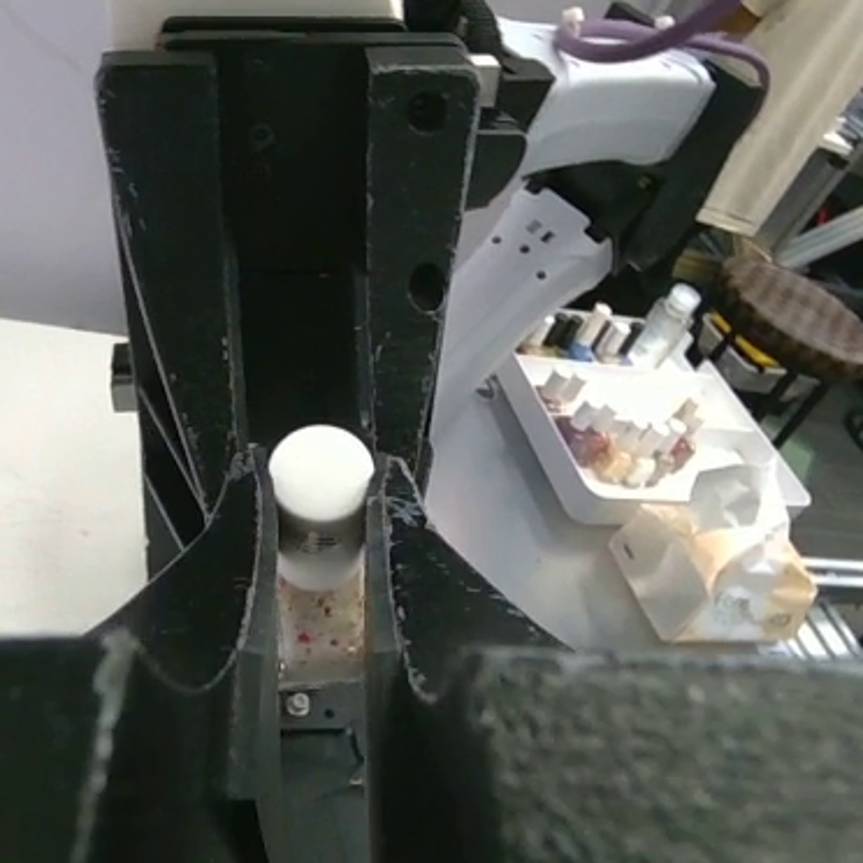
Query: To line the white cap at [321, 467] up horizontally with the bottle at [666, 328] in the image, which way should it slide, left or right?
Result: right
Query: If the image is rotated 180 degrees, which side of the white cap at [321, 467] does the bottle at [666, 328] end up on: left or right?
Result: left
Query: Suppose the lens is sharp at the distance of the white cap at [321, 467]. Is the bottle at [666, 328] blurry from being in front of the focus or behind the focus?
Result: behind the focus
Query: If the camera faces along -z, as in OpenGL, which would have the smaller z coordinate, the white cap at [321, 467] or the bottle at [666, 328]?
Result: the bottle
